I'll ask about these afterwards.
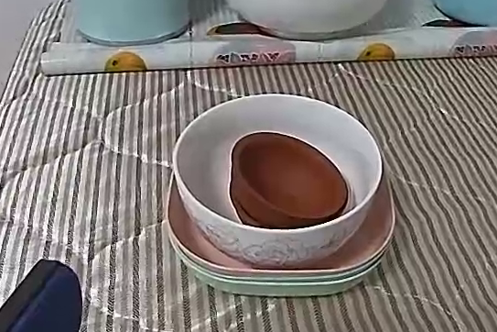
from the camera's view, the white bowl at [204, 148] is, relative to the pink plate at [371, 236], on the left.
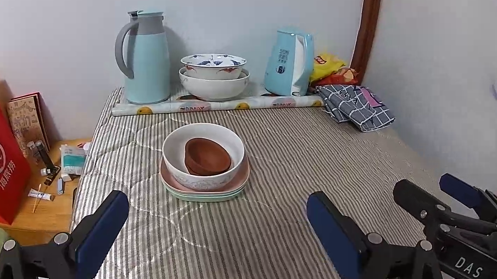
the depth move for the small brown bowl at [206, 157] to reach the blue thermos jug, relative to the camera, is farther
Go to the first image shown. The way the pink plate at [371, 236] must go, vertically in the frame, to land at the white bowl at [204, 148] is up.
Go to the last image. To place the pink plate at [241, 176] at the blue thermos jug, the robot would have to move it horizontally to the left in the image.
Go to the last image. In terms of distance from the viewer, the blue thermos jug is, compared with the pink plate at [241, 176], farther.
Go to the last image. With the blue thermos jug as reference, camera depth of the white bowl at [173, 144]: closer.
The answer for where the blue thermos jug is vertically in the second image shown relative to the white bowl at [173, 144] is up.
